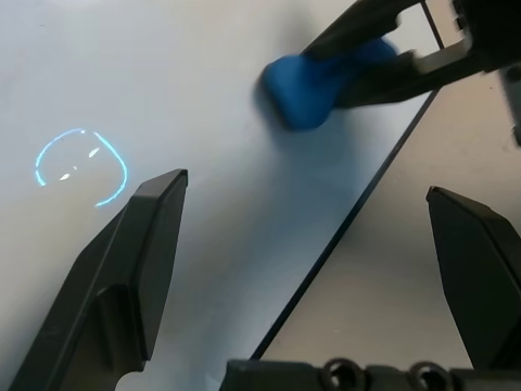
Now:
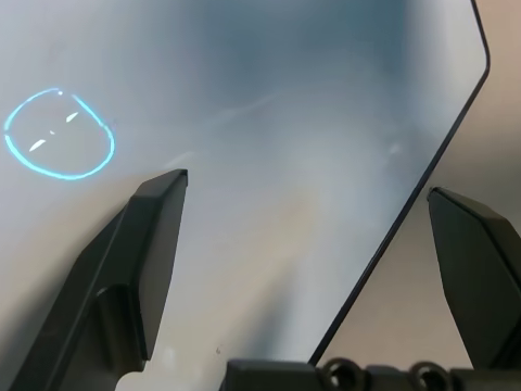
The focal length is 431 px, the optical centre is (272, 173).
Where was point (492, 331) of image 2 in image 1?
on the gripper
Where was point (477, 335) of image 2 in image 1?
on the gripper
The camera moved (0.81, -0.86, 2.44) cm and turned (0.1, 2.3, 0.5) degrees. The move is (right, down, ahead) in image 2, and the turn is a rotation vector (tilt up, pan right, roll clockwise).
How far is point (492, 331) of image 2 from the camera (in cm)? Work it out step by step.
Match in image 1: it moves with the camera, so can't triangulate
Depth ≈ 9.0 cm
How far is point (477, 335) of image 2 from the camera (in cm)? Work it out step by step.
Match in image 1: it moves with the camera, so can't triangulate
Depth ≈ 9.6 cm
